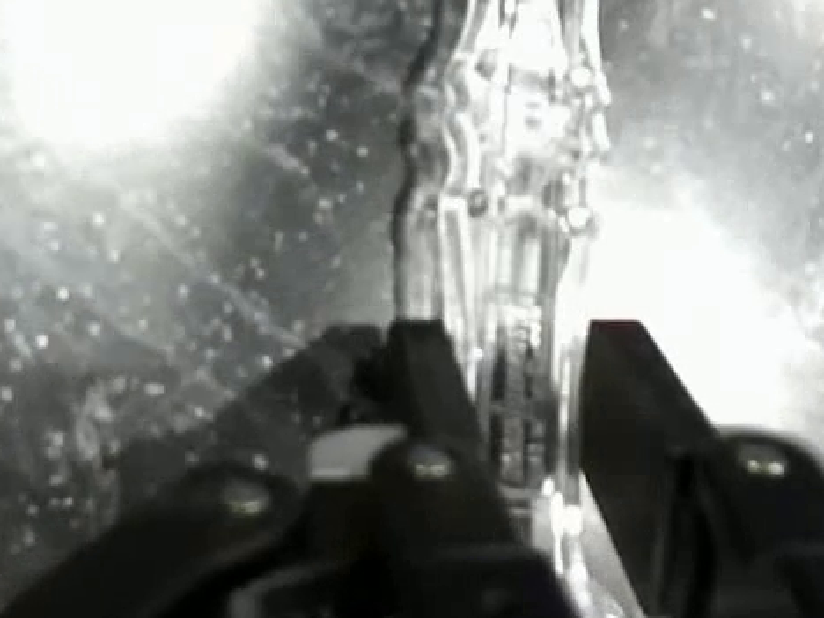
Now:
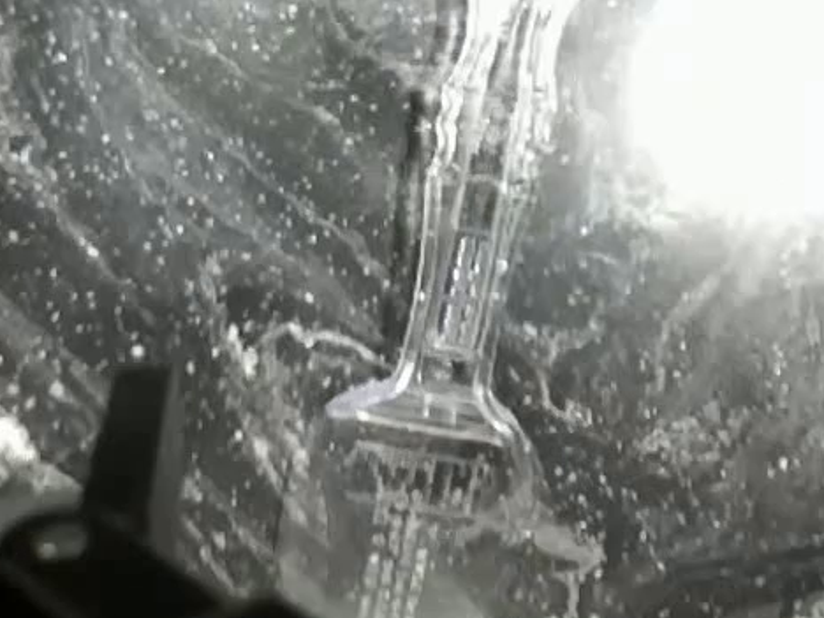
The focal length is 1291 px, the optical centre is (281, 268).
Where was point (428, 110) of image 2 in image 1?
[448, 160]
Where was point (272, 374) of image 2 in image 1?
hidden
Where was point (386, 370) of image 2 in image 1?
hidden
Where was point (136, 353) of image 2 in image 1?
out of view
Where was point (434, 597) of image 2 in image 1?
out of view
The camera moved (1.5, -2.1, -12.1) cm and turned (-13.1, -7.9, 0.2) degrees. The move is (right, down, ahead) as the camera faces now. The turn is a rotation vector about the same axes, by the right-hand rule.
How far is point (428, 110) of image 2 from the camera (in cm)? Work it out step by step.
Same point in image 1: (448, 160)
Lens distortion: small
Without the rotation = (448, 160) rotated by (13.1, 7.9, -0.2) degrees = (646, -158)
Shift in y = -158 − 110 = -268 px
Pixels from centre = -158 − 268 = -426 px
Depth = (focal length × move down − pixels from centre × move ahead) ÷ shift = (1291 × (-2.1) − (-426) × (-12.1)) ÷ (-268) = (-2711.1 − 5154.6) ÷ (-268) = -7865.7 ÷ (-268) = 29.3 cm
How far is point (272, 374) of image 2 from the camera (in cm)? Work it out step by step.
Same point in image 1: hidden, so can't triangulate
Depth ≈ 29.9 cm
